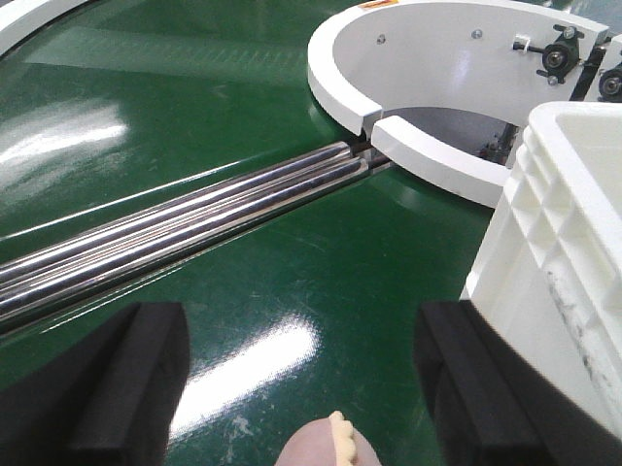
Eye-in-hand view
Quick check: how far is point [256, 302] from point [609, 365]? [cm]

Best guess: 30.0 cm.

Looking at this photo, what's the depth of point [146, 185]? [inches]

22.4 in, roughly.

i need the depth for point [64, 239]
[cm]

50.1 cm from the camera.

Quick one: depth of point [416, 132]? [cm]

The depth is 58.7 cm.

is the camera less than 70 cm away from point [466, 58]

No.

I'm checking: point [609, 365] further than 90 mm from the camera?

Yes.

